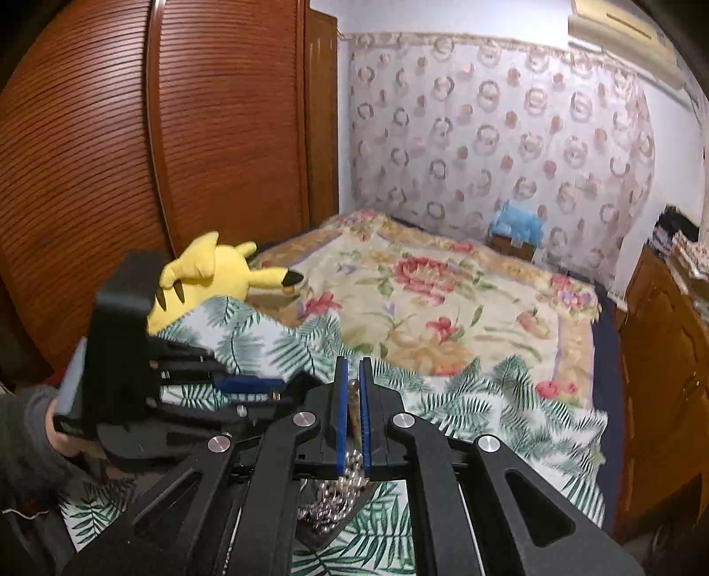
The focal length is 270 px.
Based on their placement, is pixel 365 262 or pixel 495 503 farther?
pixel 365 262

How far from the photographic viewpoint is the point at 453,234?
1.936 metres

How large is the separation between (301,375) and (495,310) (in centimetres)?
81.4

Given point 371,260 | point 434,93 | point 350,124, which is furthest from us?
point 350,124

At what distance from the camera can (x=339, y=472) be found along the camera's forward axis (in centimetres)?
6.7

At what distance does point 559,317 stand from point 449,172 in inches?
52.14

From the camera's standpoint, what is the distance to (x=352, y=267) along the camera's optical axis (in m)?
1.088

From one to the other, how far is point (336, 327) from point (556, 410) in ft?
2.102

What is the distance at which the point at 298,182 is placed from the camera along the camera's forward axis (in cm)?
124.9

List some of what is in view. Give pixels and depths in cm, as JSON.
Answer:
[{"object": "yellow plush toy", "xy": [208, 275], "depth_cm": 66.3}]

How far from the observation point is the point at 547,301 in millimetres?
899

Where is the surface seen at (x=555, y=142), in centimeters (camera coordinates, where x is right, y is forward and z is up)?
(128.3, 116.0, 99.2)

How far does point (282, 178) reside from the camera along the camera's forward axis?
115.3cm

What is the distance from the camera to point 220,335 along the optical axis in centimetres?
38.7

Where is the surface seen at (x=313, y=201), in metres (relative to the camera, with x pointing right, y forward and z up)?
(-0.209, 1.378, 0.518)

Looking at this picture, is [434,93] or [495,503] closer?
[495,503]

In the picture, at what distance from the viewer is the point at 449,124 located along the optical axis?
1.518 meters

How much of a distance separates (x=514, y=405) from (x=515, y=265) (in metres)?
0.820
